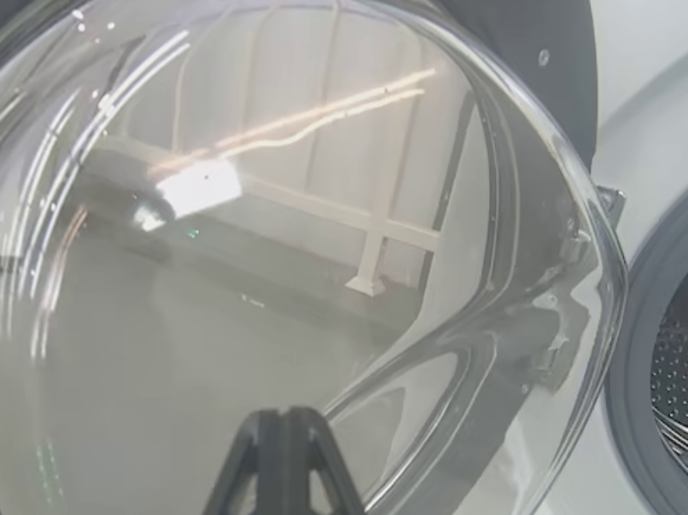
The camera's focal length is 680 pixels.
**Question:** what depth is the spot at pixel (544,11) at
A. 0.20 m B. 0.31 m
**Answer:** B

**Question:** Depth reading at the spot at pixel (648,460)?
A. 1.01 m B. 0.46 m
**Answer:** B

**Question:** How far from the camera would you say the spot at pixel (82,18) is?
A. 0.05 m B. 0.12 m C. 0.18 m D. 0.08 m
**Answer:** C

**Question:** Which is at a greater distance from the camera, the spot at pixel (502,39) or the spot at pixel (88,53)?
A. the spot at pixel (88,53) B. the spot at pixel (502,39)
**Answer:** B

